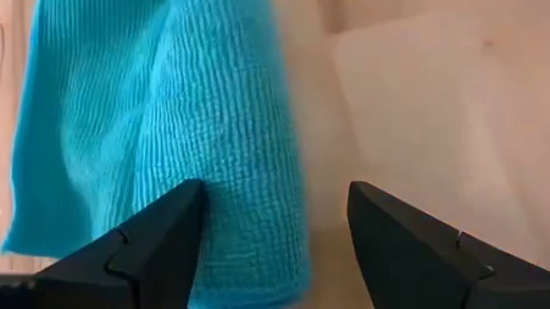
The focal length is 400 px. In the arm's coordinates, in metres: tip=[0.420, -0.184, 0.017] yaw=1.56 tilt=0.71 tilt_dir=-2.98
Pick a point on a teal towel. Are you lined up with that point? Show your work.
Teal towel: at (155, 108)
Where the gripper would land, going straight down: (283, 201)
Gap right in the picture ≈ -0.037 m
Gap up in the picture ≈ 0.028 m
Picture right, in the arm's axes = (cos(yaw), sin(yaw)) = (cos(1.56), sin(1.56)) = (0.011, 1.000)
Picture up, in the arm's axes = (-sin(yaw), cos(yaw)) = (-1.000, 0.011)
Move = gap right × picture right + gap up × picture up = -0.037 × (0.011, 1.000) + 0.028 × (-1.000, 0.011) = (-0.028, -0.037) m
Target = tip + move = (0.420, -0.184) + (-0.028, -0.037) = (0.392, -0.221) m
Distance to move = √((-0.028)² + (-0.037)²) = 0.046 m
Lined up (within 0.02 m)? 0.046 ≥ 0.02, so no
